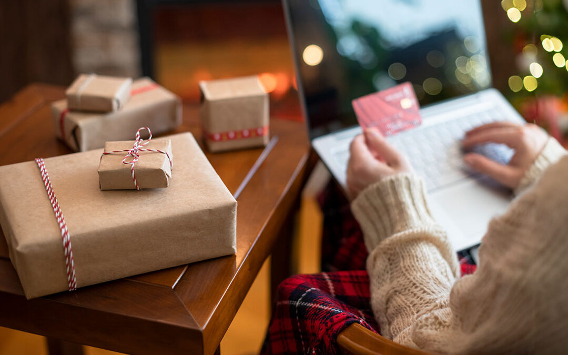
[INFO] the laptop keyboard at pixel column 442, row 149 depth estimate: 1.16 metres
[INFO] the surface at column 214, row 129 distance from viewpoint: 1.06 metres
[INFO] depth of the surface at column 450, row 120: 1.21 metres
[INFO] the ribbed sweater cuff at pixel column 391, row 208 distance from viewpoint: 0.98 metres
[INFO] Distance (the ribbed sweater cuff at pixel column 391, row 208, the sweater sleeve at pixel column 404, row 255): 0.08 metres
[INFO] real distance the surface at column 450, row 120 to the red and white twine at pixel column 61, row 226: 0.65 metres
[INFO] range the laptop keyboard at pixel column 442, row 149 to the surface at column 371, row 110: 0.15 metres
